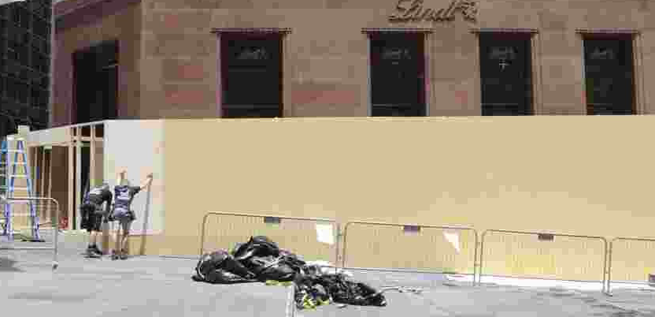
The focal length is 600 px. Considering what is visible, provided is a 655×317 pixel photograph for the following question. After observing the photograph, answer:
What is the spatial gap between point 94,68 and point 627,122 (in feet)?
52.8

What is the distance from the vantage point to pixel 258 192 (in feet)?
43.2

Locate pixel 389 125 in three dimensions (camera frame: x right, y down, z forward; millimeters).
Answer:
(1367, -720, 13175)

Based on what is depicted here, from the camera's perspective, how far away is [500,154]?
42.9 ft

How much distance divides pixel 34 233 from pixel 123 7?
23.2 feet

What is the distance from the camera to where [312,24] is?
55.3ft

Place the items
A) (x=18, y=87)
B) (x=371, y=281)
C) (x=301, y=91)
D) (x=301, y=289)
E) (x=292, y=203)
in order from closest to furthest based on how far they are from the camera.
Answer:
(x=301, y=289), (x=371, y=281), (x=292, y=203), (x=301, y=91), (x=18, y=87)

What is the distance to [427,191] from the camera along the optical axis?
13.0 m

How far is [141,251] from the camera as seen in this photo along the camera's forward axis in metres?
13.2

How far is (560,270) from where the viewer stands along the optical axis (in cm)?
1249

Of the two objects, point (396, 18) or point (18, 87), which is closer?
point (396, 18)

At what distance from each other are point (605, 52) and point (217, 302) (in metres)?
14.6

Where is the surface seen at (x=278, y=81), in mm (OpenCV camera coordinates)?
(-1420, -2224, 17497)

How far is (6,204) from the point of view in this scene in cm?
1359

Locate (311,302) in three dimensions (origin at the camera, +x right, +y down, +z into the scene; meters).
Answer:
(-0.23, 2.06, 8.54)

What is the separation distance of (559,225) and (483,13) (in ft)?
22.7

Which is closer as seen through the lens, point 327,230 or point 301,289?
point 301,289

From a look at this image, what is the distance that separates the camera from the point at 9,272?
10.2m

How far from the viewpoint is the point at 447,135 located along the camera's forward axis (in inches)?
517

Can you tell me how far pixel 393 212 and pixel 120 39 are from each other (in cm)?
999

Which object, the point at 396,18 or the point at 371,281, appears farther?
the point at 396,18

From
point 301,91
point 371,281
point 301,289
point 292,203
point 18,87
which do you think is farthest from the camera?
point 18,87

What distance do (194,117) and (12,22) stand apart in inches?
1509
